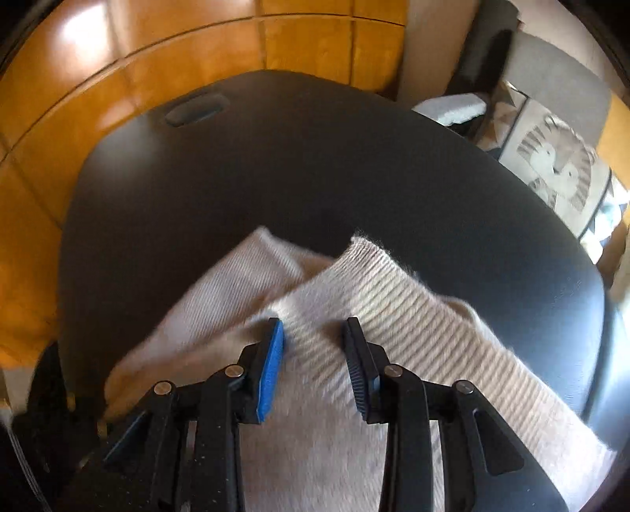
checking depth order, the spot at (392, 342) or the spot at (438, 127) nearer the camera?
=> spot at (392, 342)
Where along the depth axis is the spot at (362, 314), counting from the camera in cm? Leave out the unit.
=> 11.6
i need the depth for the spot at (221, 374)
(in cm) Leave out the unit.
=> 7.0
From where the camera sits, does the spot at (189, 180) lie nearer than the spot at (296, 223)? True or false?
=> False.
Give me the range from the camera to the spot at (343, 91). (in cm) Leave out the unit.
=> 32.7
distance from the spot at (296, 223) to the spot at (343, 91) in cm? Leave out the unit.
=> 30.8
